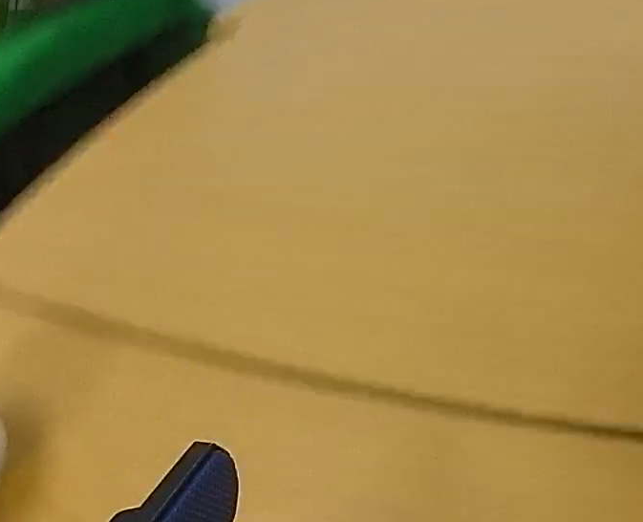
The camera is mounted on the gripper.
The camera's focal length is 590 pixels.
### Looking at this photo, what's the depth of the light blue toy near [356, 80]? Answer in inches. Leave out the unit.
no light blue toy in view

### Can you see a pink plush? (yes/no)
no

